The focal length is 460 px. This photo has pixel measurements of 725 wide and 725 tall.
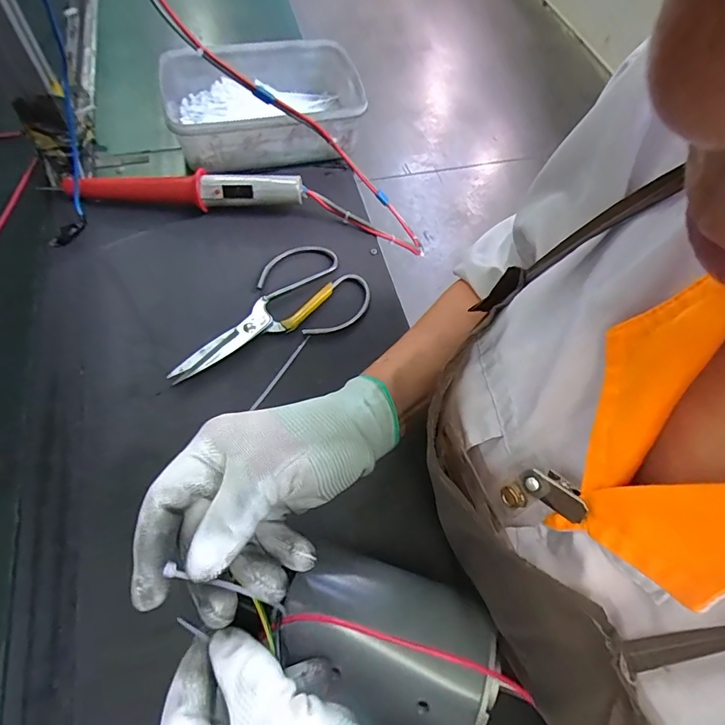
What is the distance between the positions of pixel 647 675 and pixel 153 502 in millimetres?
224

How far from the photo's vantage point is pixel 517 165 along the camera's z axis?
1775 mm

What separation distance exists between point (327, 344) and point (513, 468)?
0.838 feet

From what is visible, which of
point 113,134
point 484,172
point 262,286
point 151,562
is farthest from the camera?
point 484,172

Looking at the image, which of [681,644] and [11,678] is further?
[11,678]

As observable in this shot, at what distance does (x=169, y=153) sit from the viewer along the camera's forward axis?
22.82 inches

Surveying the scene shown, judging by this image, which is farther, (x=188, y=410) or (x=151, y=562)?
(x=188, y=410)

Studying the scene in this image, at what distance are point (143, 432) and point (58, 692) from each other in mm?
178

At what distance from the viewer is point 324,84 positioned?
0.61 meters

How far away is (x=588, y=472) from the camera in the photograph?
0.18 meters

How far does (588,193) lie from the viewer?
0.22m

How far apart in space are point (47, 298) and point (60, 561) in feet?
0.82

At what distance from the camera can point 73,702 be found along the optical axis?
0.967ft

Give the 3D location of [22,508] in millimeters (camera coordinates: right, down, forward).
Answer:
(-257, 110, 350)

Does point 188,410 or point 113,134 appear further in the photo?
point 113,134

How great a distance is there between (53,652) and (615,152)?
44.0cm

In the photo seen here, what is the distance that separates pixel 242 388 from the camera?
1.343 feet

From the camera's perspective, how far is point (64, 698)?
0.29 metres

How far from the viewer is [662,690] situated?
0.491 feet

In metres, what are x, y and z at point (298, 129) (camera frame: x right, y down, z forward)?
(-0.072, -0.260, 0.516)

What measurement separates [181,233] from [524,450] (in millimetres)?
438

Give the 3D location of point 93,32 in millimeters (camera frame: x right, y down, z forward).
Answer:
(-487, -600, 840)

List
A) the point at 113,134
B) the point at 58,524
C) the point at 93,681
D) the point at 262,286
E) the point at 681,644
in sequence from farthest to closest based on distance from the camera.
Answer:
the point at 113,134
the point at 262,286
the point at 58,524
the point at 93,681
the point at 681,644
